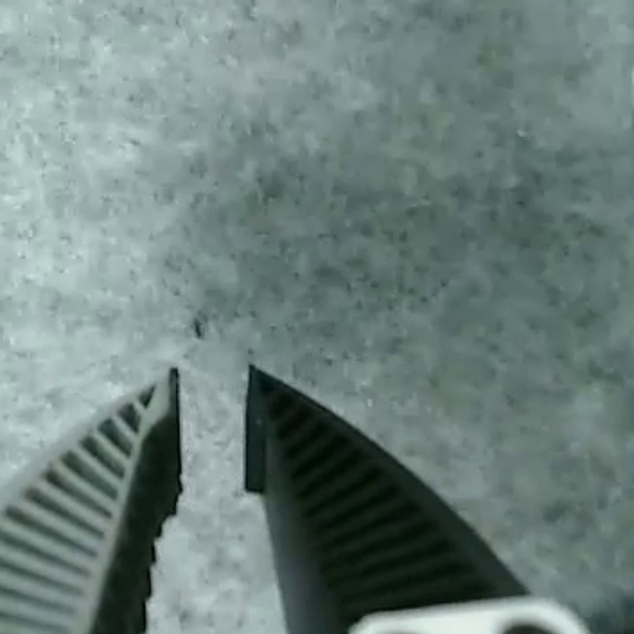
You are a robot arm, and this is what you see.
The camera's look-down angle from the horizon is 84 degrees.
